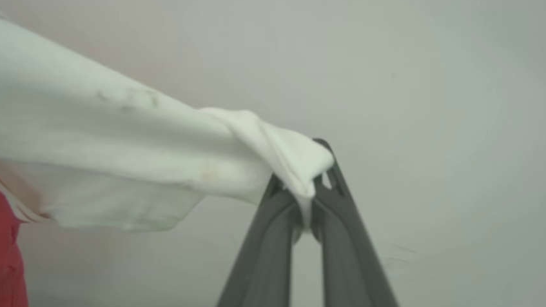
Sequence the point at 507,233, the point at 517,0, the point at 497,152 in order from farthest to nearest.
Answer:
the point at 507,233 > the point at 497,152 > the point at 517,0

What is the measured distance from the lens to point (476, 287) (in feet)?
1.55

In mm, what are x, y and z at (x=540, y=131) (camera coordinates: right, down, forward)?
(314, -25, 333)

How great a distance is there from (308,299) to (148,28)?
16.62 inches

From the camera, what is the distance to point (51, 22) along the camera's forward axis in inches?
11.68

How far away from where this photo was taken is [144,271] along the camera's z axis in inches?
18.10

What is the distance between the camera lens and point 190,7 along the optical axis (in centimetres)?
28.6

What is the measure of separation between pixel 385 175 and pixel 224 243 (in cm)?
22.7

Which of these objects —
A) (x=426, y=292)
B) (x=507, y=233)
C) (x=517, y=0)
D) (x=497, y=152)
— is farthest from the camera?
(x=426, y=292)

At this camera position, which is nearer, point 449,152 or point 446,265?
point 449,152

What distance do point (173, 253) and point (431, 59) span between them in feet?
1.31

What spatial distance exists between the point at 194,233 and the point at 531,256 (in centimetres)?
49.0

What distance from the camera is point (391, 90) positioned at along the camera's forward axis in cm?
31.7

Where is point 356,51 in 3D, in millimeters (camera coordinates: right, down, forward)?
(83, -101, 299)

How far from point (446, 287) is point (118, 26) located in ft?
1.82

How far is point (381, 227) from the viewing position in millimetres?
413

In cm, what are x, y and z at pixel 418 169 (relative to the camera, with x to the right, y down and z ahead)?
(17.5, 2.0, 36.6)

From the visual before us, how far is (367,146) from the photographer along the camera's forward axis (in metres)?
0.35

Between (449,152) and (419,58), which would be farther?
(449,152)

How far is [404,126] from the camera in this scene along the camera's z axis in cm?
33.7

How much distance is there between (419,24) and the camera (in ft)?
0.93

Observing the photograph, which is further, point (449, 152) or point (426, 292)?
point (426, 292)

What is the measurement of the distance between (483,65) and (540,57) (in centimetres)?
6.2
